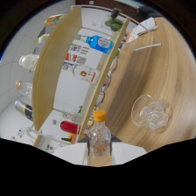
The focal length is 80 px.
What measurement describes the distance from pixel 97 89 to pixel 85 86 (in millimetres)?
1900

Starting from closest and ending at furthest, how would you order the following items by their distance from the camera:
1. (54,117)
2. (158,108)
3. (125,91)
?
(158,108)
(125,91)
(54,117)

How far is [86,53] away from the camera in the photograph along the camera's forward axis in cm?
171.5

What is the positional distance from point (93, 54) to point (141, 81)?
186.3cm

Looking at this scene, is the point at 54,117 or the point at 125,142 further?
the point at 54,117

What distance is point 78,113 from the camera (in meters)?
1.606

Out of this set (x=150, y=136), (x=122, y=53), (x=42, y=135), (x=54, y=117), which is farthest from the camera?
(x=54, y=117)

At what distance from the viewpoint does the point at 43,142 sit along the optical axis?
71.0 centimetres

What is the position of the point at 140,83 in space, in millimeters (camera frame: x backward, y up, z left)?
(-254, 57, -160)

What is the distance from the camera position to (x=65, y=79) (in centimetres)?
188.3

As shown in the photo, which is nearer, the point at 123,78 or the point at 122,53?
the point at 123,78

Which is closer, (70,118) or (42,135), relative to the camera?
(42,135)

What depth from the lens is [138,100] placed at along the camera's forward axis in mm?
147

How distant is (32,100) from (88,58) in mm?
1915

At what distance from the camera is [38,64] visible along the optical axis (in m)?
0.129

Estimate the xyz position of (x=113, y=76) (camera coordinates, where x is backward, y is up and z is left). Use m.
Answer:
(-0.565, 0.169, -0.118)

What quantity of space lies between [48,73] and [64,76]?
187.4 cm

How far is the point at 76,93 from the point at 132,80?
1.898 m

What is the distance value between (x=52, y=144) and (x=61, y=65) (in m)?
1.045

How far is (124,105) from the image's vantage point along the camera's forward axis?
0.317 m

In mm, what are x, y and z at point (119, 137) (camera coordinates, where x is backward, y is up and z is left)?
(-270, -158, -86)

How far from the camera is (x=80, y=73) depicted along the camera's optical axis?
172mm

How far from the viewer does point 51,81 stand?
0.835 feet
